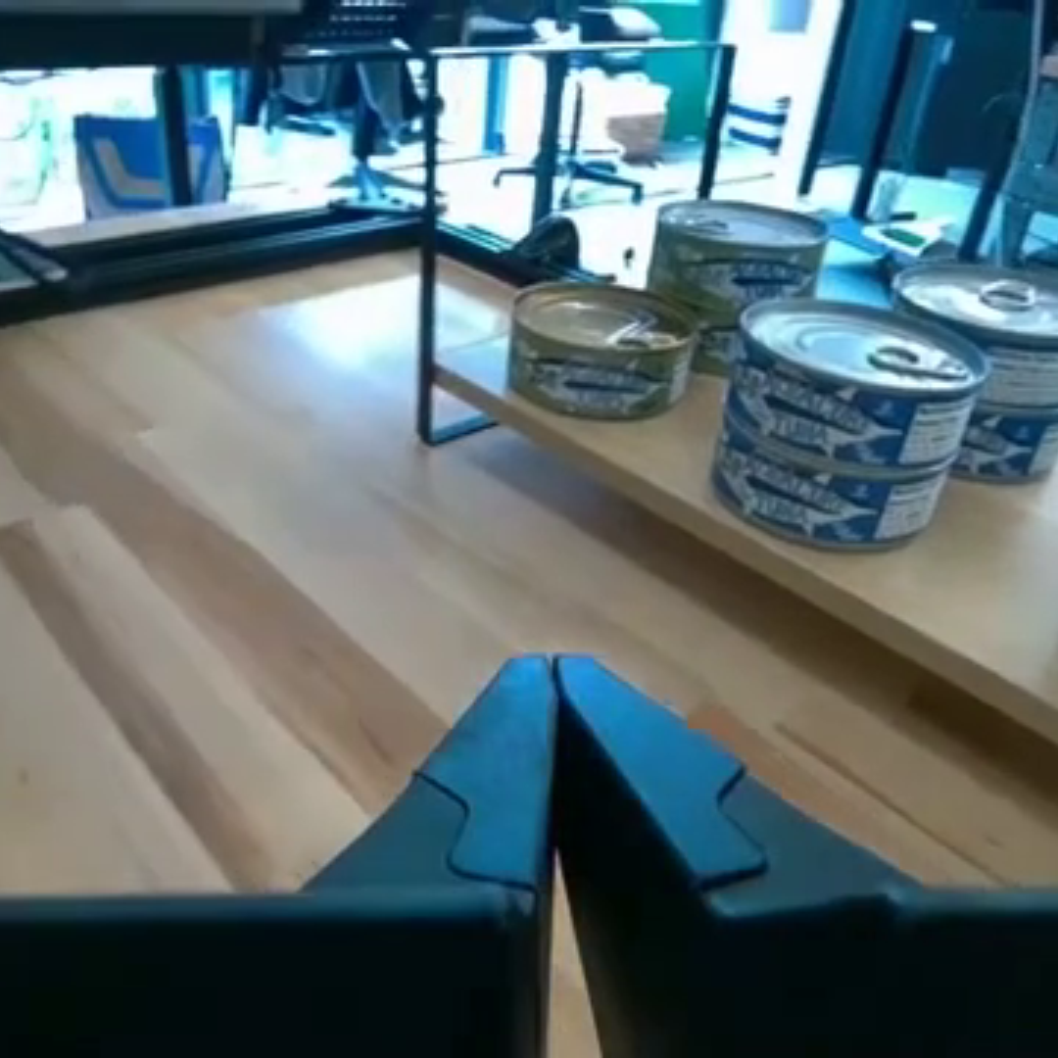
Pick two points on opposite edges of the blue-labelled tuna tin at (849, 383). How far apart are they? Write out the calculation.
Physical size ~ 7.8 cm
Endpoints: (735, 361), (972, 408)
Apparent size = sqrt((972 - 735)**2 + (408 - 361)**2) = 242 px
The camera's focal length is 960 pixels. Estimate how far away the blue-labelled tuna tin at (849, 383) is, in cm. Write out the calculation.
Distance from the camera = focal length * physical size / apparent size = 960 * 7.8 / 242 = 30.9 cm
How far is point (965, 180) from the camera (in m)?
3.487
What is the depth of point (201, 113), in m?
2.791
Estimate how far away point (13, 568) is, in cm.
37.5
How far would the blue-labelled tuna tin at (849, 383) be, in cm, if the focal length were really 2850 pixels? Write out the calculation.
Distance from the camera = focal length * physical size / apparent size = 2850 * 7.8 / 242 = 91.9 cm
